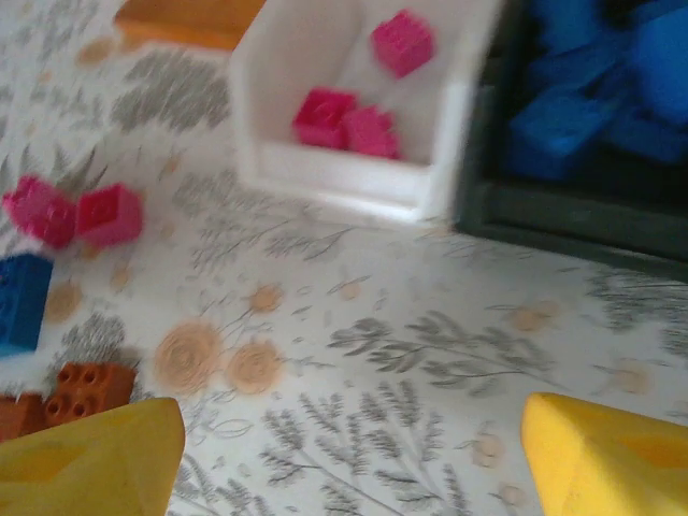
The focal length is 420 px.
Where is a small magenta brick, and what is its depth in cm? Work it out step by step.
Pixel: (402, 40)
Edge pixels: (378, 60), (429, 26)
Size in pixels = √((429 − 378)² + (60 − 26)²) = 61 px
Physical size ≈ 3.8 cm
Depth = focal length × physical size ÷ size in pixels = 420 × 3.8 ÷ 61 = 26.2 cm
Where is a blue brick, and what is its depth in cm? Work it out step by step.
Pixel: (25, 273)
Edge pixels: (26, 254), (26, 352)
Size in pixels = 352 − 254 = 98 px
Physical size ≈ 6.2 cm
Depth = focal length × physical size ÷ size in pixels = 420 × 6.2 ÷ 98 = 26.6 cm
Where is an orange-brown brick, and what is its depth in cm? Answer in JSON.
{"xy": [89, 387], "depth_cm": 21.5}
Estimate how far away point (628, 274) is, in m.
0.198
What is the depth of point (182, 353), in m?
0.234
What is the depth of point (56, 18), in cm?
43.1
